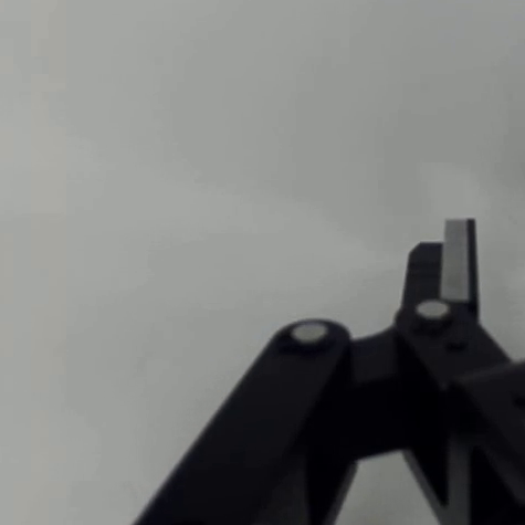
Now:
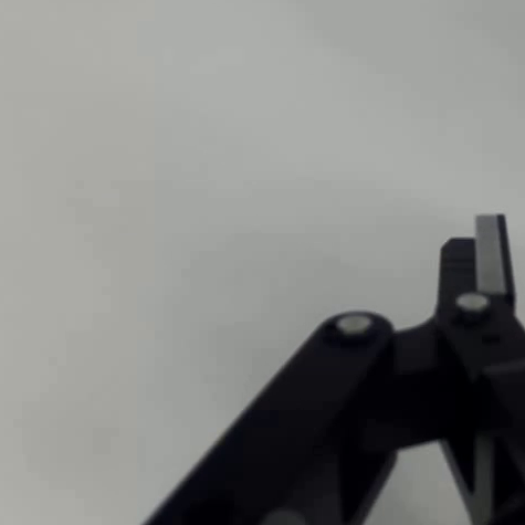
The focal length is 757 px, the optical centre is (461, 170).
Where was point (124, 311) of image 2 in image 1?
[20, 450]
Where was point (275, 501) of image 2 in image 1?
on the gripper
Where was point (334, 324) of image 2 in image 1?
on the gripper
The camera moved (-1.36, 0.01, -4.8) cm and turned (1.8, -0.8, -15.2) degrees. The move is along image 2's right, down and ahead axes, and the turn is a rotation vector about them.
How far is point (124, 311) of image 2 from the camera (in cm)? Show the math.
In image 1: (20, 450)
Lens distortion: small
Corrected for the turn = (20, 450) rotated by (-1.8, 0.8, 15.2) degrees = (-31, 350)
Shift in x = -31 - 124 = -155 px
Pixels from centre = -31 - 461 = -492 px
Depth = (focal length · move right - pixels from centre · move ahead) / shift = (757 · (-1.36) - (-492) · (-4.8)) / (-155) = (-1029.52 - 2361.6) / (-155) = -3391.12 / (-155) = 21.9 cm
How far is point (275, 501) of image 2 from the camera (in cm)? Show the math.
In image 1: it moves with the camera, so can't triangulate
Estimated depth ≈ 8.3 cm
